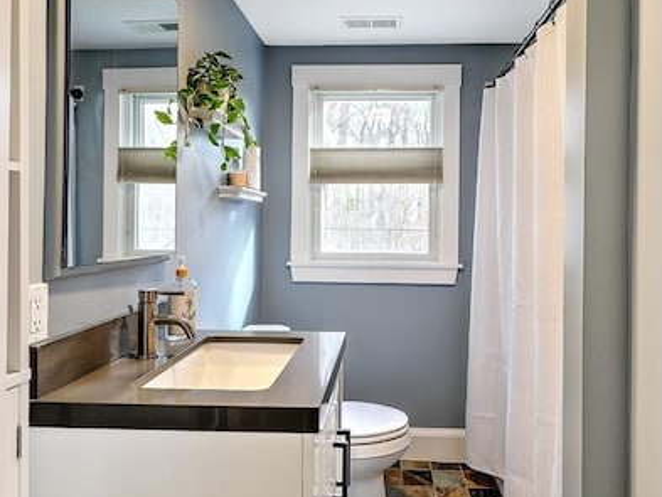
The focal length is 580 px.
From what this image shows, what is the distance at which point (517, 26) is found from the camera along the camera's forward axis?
2.83 metres

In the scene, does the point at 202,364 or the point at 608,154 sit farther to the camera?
the point at 202,364

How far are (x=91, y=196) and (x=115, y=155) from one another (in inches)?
6.3

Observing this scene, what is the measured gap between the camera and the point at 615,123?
978 millimetres

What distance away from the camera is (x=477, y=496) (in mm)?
2812

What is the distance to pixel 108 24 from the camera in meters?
1.52

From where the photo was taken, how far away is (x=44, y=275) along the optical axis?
129 centimetres

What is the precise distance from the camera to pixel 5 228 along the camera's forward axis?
2.07 feet

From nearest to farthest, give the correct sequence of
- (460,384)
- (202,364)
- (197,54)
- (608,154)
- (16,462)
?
(608,154) → (16,462) → (202,364) → (197,54) → (460,384)

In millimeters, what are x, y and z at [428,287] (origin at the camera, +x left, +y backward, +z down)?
(-550, -3252, 213)

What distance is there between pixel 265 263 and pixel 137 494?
7.10ft

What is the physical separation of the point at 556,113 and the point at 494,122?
0.98 metres

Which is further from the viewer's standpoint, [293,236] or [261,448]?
[293,236]

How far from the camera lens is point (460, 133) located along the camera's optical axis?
3174mm

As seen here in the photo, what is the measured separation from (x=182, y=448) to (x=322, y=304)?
2122 millimetres

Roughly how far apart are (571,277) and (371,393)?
2376mm

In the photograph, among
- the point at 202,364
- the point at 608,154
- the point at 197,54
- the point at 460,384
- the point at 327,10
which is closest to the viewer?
the point at 608,154

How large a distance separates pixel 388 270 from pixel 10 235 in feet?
7.68

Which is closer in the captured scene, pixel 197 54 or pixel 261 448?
pixel 261 448

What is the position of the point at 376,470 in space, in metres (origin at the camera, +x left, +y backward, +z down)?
(-0.18, -2.32, 0.87)

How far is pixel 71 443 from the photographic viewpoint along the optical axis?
4.04 feet

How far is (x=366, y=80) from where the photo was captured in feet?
10.6

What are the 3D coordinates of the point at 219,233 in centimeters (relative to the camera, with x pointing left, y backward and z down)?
(48, -257, -7)
